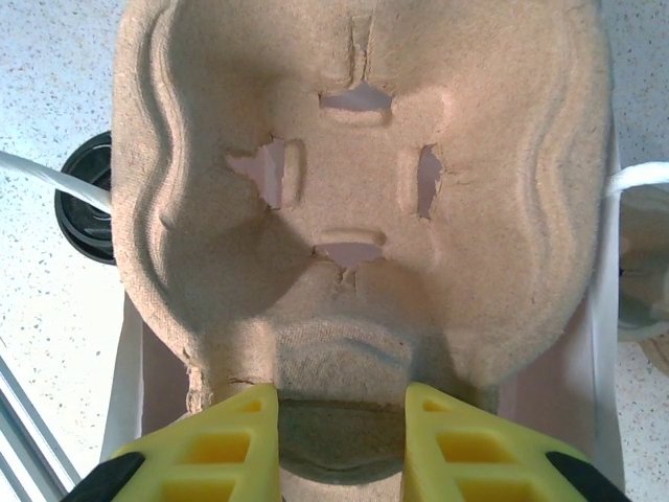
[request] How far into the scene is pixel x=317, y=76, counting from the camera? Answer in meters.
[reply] 0.109 meters or so.
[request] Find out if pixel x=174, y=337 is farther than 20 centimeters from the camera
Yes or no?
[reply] No
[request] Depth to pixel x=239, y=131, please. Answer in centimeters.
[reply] Pixel x=239, y=131 sits about 10.7 centimeters away.
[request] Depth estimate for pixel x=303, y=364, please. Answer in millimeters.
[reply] Looks like 89 millimeters.
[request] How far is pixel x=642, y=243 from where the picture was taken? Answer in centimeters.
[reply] That's 28.6 centimeters.
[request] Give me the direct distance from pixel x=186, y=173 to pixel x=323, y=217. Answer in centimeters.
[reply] approx 4.5 centimeters
